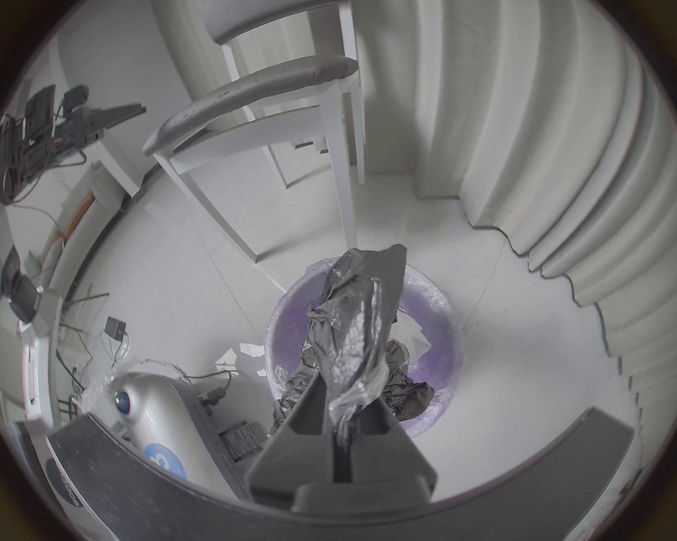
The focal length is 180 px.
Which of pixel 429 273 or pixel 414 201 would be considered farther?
pixel 414 201

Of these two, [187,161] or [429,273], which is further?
[429,273]

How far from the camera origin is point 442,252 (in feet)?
1.578

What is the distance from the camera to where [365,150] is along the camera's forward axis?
589 mm

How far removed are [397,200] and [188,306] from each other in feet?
2.728

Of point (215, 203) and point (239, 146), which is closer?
point (239, 146)

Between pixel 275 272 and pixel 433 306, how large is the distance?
1.480 ft

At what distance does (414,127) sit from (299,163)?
0.555 meters

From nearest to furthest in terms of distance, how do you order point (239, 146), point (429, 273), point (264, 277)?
point (239, 146) < point (429, 273) < point (264, 277)

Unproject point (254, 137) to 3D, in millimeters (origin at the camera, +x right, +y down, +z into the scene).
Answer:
(-116, -186, 206)

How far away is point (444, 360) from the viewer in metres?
0.175

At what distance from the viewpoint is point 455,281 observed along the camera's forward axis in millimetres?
435

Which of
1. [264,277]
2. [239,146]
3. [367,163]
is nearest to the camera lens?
[239,146]

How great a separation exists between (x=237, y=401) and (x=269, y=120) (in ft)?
1.921

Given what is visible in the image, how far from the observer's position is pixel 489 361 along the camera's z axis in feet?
1.077

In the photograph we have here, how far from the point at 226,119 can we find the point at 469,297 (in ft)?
7.730

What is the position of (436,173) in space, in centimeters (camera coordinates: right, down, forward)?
(31.3, -30.8, 49.0)

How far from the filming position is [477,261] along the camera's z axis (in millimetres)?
447

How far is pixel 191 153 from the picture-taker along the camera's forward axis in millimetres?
215

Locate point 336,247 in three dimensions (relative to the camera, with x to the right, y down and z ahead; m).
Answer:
(-0.004, -0.070, 0.535)

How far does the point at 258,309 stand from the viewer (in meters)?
0.483

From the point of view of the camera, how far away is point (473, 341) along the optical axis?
1.185 feet

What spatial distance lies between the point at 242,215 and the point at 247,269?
292 mm
